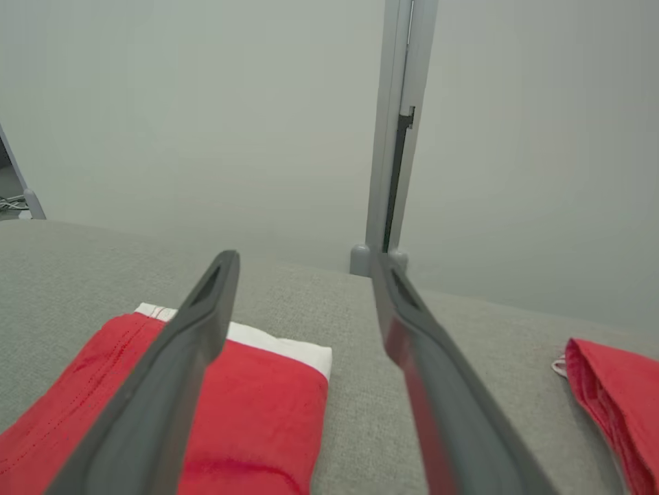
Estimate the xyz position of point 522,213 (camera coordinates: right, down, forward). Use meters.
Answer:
(0.307, -0.055, 0.552)

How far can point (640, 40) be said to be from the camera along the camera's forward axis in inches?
15.91

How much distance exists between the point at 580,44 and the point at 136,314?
1.888 ft

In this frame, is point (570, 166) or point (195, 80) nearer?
point (570, 166)

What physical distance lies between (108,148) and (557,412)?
0.90 metres

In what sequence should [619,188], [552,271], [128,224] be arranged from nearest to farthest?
[619,188] < [552,271] < [128,224]

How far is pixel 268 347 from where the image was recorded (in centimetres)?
22.4

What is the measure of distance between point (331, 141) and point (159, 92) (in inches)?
14.08

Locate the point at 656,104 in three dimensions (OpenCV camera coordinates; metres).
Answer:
(0.417, -0.181, 0.432)

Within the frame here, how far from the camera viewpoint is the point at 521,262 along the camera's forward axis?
1.947 ft

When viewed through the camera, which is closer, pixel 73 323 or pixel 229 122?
pixel 73 323

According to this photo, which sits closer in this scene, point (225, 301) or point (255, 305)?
point (225, 301)

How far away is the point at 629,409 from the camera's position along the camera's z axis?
210 mm

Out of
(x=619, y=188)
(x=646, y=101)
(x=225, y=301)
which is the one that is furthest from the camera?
(x=619, y=188)

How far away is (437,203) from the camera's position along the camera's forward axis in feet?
1.92

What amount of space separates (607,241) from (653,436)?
1.430ft

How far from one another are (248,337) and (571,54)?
1.697ft

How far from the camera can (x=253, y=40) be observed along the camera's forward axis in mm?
530

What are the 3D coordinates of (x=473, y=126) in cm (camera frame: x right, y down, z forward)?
(21.3, -18.0, 50.7)

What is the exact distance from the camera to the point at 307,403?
202 millimetres

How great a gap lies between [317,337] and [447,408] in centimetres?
23.6

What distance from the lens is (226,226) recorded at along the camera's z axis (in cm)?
74.8

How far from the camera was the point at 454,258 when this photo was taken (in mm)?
628
